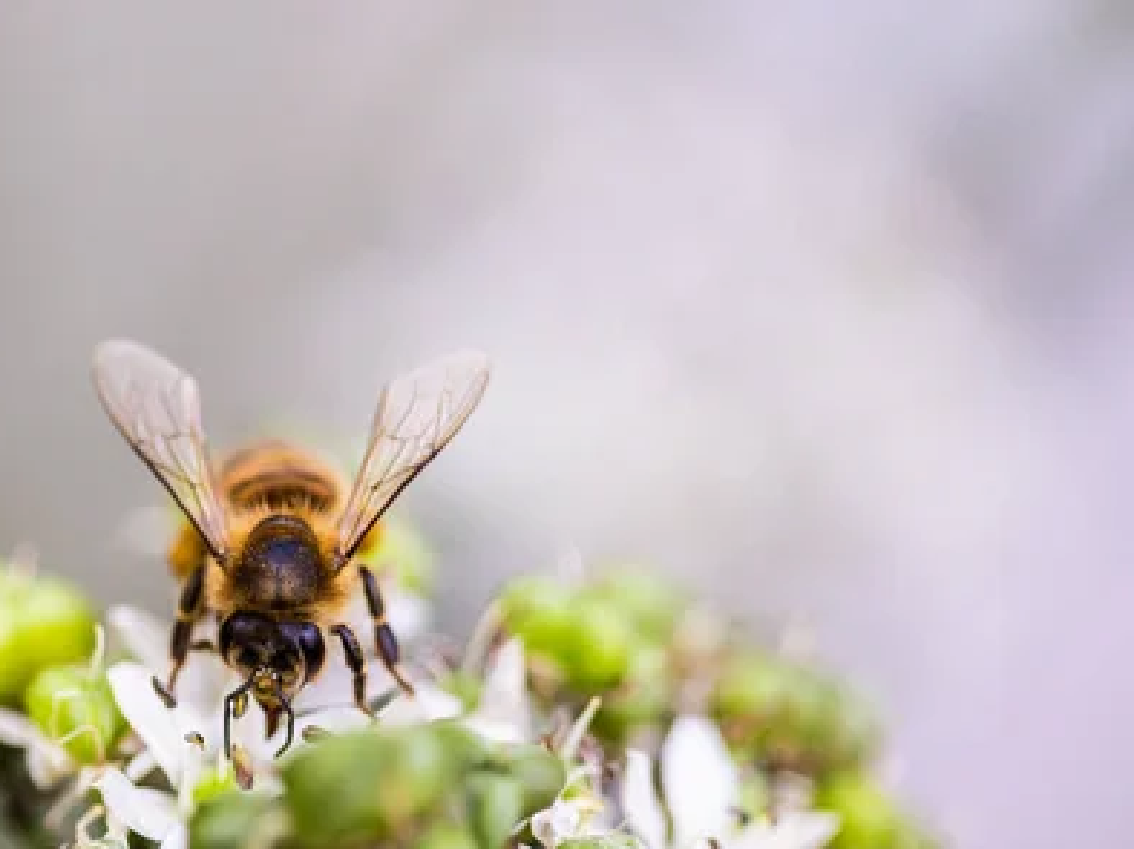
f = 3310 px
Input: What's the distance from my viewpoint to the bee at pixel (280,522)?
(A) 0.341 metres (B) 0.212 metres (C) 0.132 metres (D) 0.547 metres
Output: C
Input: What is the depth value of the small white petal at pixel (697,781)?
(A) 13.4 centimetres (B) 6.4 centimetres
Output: A
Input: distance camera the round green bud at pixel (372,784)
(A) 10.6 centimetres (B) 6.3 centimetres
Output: A
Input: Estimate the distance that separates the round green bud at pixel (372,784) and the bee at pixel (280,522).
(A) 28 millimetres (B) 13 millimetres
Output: A
